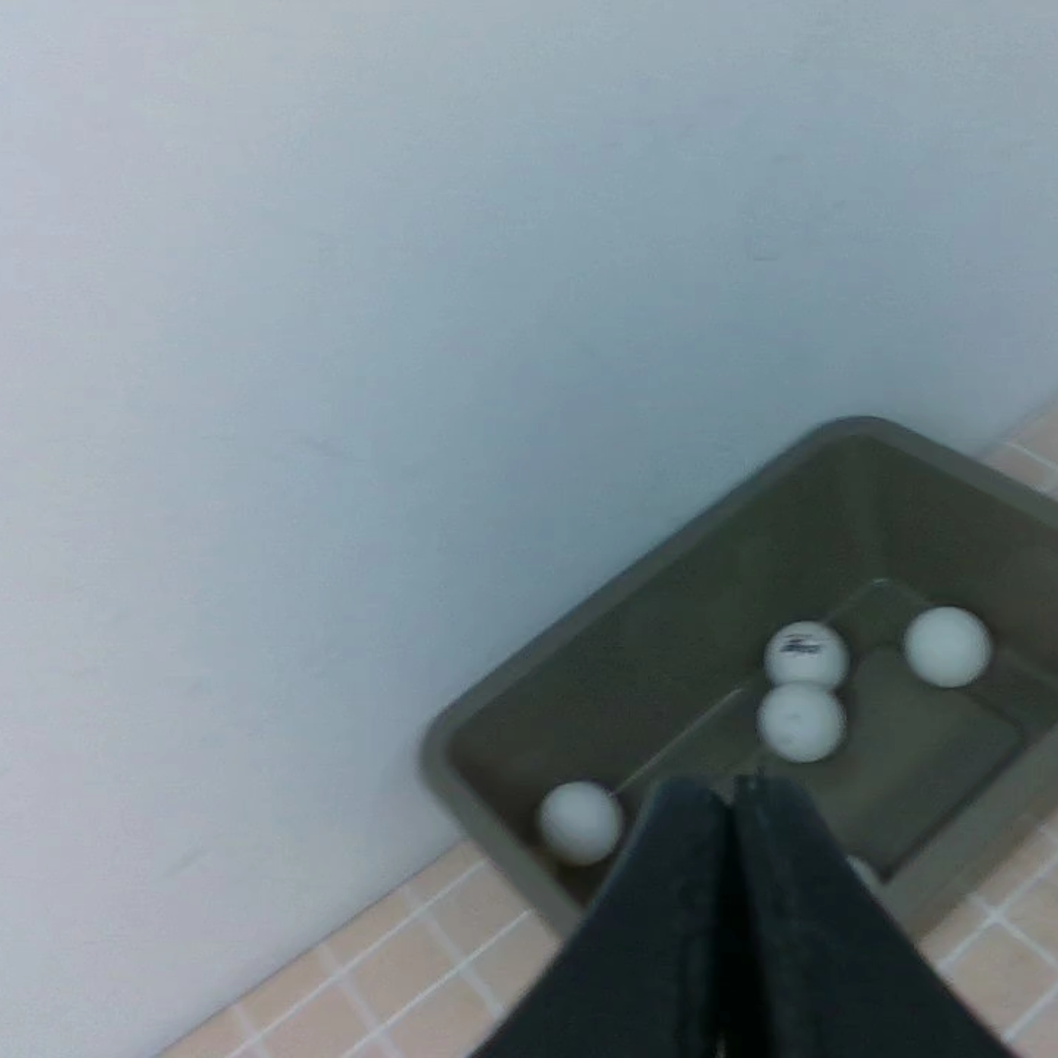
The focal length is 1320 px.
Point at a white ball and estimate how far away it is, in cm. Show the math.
Location: (947, 637)
Edges: (904, 647), (991, 647)
Size in the image = 991 - 904 = 87 px
Physical size ≈ 4.2 cm
Depth = focal length × physical size / size in the image = 1320 × 4.2 / 87 = 63.7 cm
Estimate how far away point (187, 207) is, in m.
0.451
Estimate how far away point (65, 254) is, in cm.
43.5
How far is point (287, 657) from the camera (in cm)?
56.6
